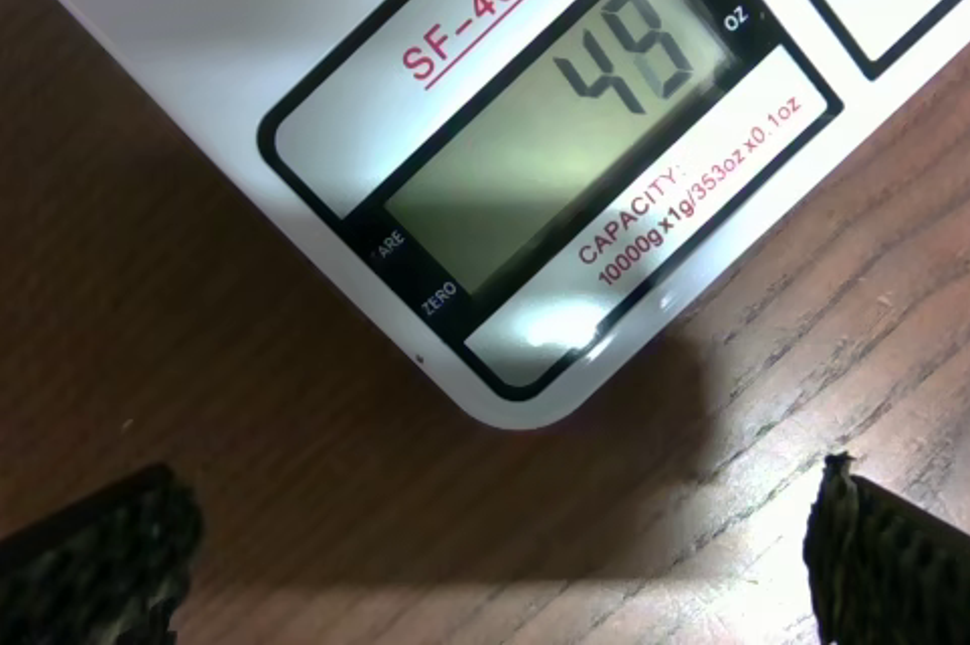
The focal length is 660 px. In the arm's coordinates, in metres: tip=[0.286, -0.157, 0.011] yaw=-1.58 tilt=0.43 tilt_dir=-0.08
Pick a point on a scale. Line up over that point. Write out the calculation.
Scale: at (525, 107)
Where the gripper would land: (499, 467)
Gap right in the image ≈ 0.002 m
Gap up in the image ≈ 0.059 m
Image right, in the arm's axes = (cos(yaw), sin(yaw)) = (cos(-1.58), sin(-1.58)) = (-0.009, -1.000)
Image up, in the arm's axes = (-sin(yaw), cos(yaw)) = (1.000, -0.009)
Move = gap right * image right + gap up * image up = 0.002 * (-0.009, -1.000) + 0.059 * (1.000, -0.009) = (0.059, -0.003) m
Target = tip + move = (0.286, -0.157) + (0.059, -0.003) = (0.345, -0.160) m
Length of the move = sqrt(0.059^2 + (-0.003)^2) = 0.059 m
Lined up before moving (within 0.02 m)? 0.059 >= 0.02, so no
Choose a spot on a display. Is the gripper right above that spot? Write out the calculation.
Display: at (640, 57)
Where the gripper would land: (499, 467)
Gap right in the image ≈ 0.019 m
Gap up in the image ≈ 0.067 m
Image right, in the arm's axes = (cos(yaw), sin(yaw)) = (cos(-1.58), sin(-1.58)) = (-0.009, -1.000)
Image up, in the arm's axes = (-sin(yaw), cos(yaw)) = (1.000, -0.009)
Move = gap right * image right + gap up * image up = 0.019 * (-0.009, -1.000) + 0.067 * (1.000, -0.009) = (0.067, -0.020) m
Target = tip + move = (0.286, -0.157) + (0.067, -0.020) = (0.353, -0.177) m
Length of the move = sqrt(0.067^2 + (-0.020)^2) = 0.070 m
Lined up (within 0.02 m)? 0.070 >= 0.02, so no
